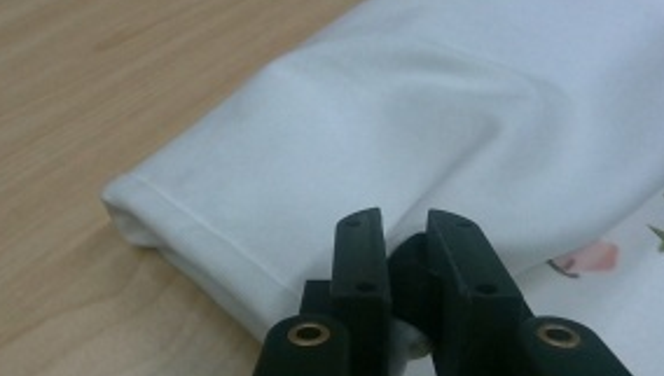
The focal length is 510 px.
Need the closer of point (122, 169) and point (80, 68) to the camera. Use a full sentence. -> Out of point (122, 169) and point (80, 68), closest to the camera is point (122, 169).
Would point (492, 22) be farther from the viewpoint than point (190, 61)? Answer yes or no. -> no
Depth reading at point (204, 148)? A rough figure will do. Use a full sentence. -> Point (204, 148) has a depth from the camera of 15 cm.
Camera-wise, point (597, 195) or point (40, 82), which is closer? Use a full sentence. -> When point (597, 195) and point (40, 82) are compared by distance to the camera, the closer is point (597, 195).
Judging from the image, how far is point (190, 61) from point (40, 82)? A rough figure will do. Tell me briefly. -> Straight-line distance, point (190, 61) to point (40, 82): 6 cm.
